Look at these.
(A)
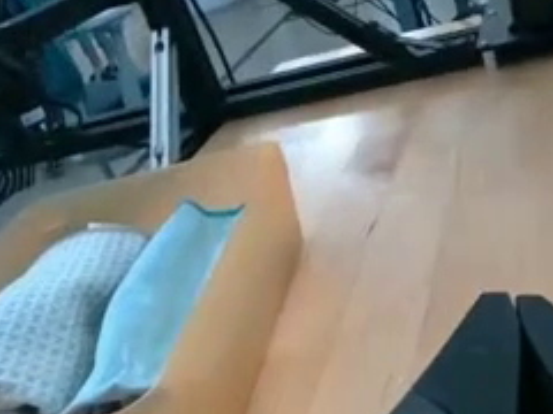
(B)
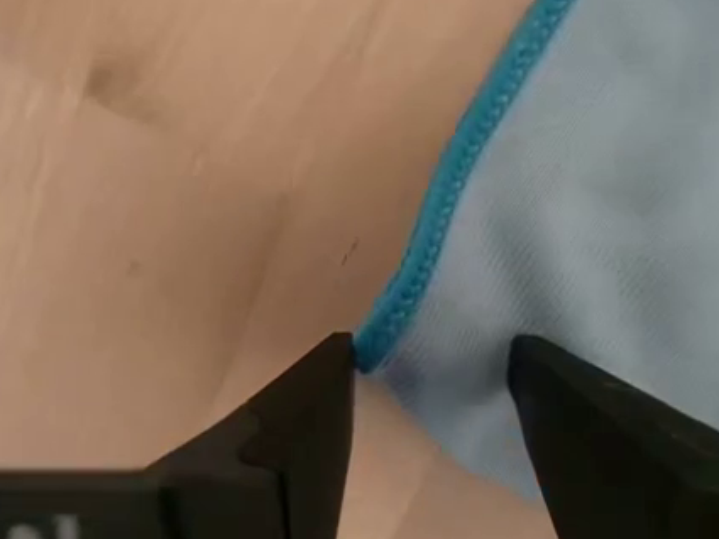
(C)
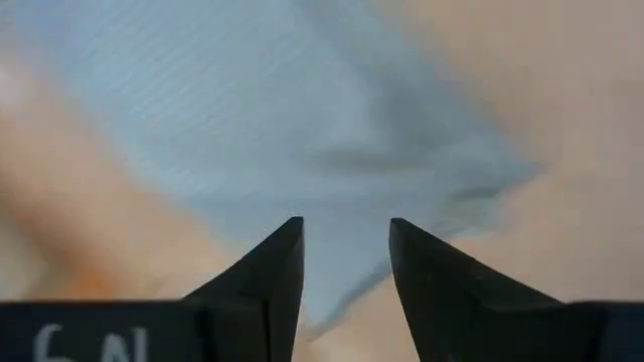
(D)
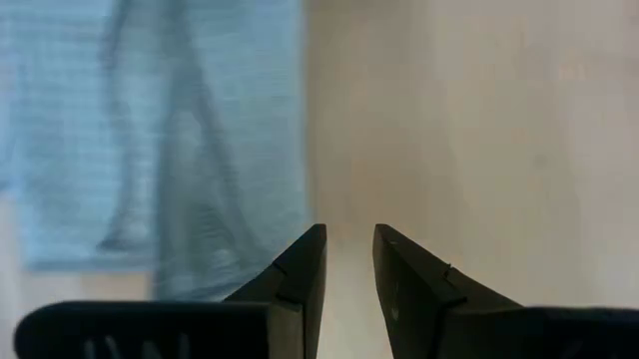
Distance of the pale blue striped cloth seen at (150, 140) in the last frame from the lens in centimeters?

15.7 cm.

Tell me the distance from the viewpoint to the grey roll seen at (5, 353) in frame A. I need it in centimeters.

40.5 cm.

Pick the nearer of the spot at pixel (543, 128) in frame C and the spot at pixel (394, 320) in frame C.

The spot at pixel (543, 128) in frame C.

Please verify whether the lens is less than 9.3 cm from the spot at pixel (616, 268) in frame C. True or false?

False.

